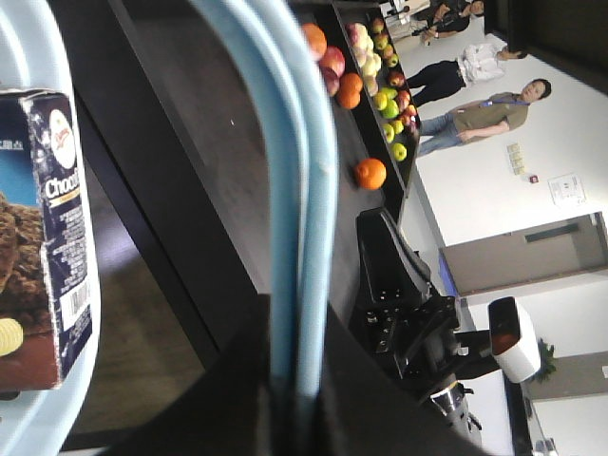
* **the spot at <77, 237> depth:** 0.21 metres
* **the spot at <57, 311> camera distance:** 0.20 metres
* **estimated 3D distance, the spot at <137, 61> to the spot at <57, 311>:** 0.43 metres
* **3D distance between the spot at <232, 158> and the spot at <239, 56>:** 0.78 metres
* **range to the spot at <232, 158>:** 0.85 metres
